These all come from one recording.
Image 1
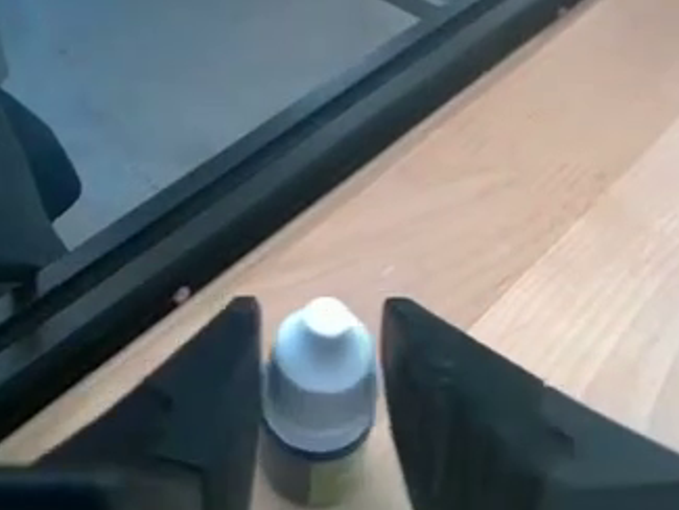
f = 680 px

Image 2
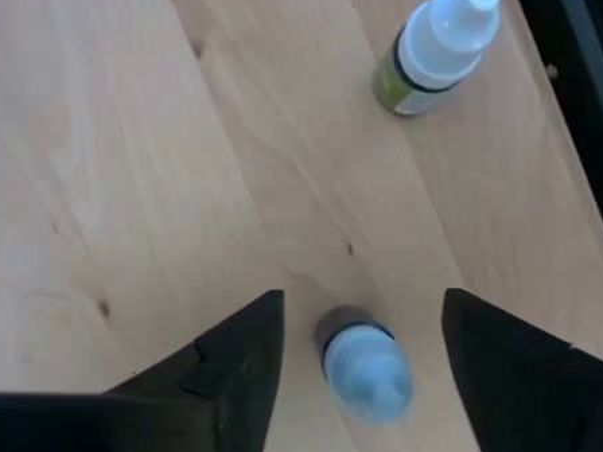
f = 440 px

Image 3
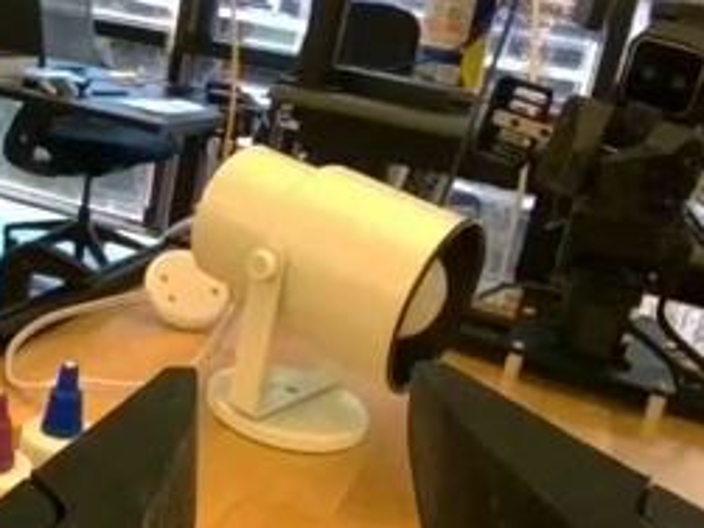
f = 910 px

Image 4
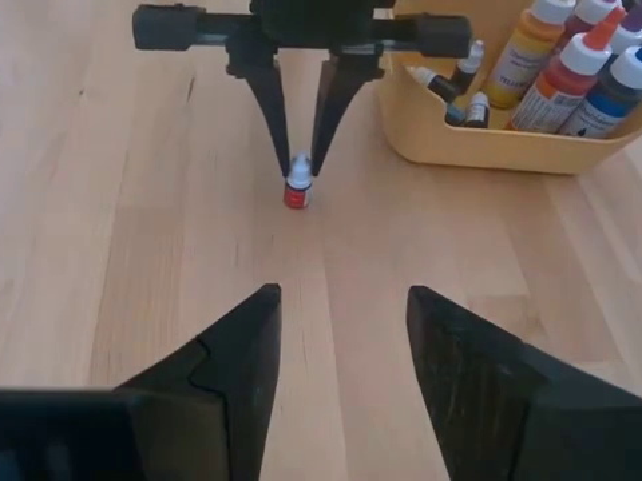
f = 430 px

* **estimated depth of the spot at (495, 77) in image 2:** 133 mm
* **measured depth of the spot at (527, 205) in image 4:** 337 mm
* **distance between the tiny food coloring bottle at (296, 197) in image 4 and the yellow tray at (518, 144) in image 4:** 162 mm
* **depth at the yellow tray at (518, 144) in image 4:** 311 mm
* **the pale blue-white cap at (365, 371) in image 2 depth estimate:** 92 mm
